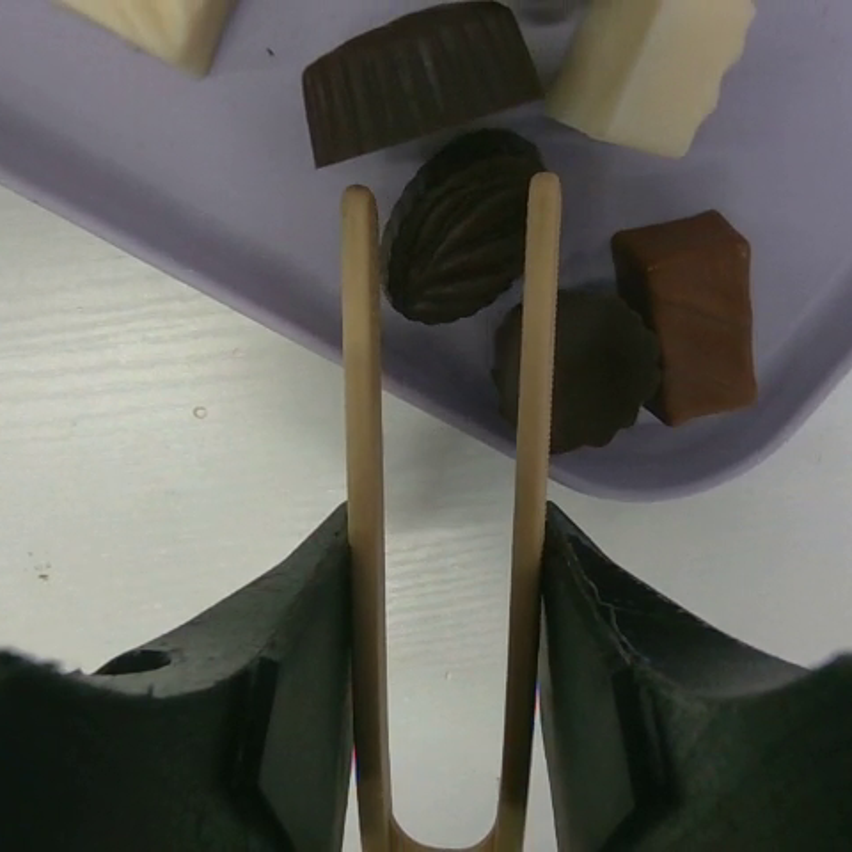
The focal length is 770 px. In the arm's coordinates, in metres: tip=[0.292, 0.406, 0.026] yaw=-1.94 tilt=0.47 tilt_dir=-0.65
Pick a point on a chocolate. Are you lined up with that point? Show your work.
Chocolate: pixel (435, 70)
Where the gripper would land: (439, 480)
Offset right in the image ≈ -0.002 m
Offset up in the image ≈ 0.079 m
Image right, in the arm's axes = (cos(yaw), sin(yaw)) = (cos(-1.94), sin(-1.94)) = (-0.361, -0.933)
Image up, in the arm's axes = (-sin(yaw), cos(yaw)) = (0.933, -0.361)
Move = offset right · image right + offset up · image up = -0.002 · (-0.361, -0.933) + 0.079 · (0.933, -0.361) = (0.074, -0.027) m
Goal = tip + move = (0.292, 0.406) + (0.074, -0.027) = (0.366, 0.379) m
Length of the move = √(0.074² + (-0.027)²) = 0.079 m
Lined up (within 0.02 m)? 0.079 ≥ 0.02, so no
